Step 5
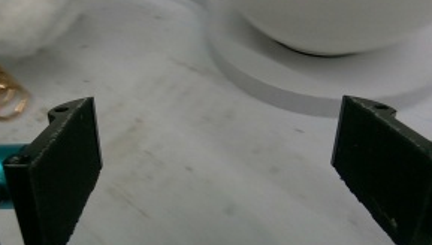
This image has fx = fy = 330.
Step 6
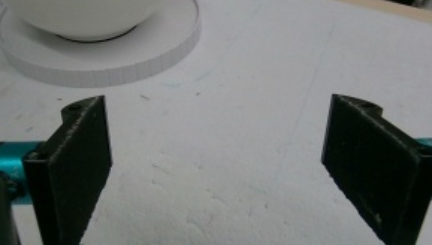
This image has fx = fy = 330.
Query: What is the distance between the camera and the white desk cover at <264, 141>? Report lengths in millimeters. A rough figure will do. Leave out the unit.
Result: 202
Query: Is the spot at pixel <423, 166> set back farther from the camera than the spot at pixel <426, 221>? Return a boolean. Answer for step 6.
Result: false
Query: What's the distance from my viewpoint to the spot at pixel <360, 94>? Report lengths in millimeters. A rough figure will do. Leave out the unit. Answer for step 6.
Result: 240
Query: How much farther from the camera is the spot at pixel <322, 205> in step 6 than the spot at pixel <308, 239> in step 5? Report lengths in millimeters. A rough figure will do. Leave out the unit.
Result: 27
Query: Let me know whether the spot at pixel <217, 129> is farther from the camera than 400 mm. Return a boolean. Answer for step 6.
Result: false
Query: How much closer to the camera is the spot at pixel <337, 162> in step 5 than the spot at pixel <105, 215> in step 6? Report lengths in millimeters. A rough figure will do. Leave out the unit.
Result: 44
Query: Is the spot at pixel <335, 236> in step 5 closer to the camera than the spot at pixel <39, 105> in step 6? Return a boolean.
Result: true
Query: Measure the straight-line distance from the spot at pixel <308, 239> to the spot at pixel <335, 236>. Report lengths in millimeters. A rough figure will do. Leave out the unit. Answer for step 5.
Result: 12
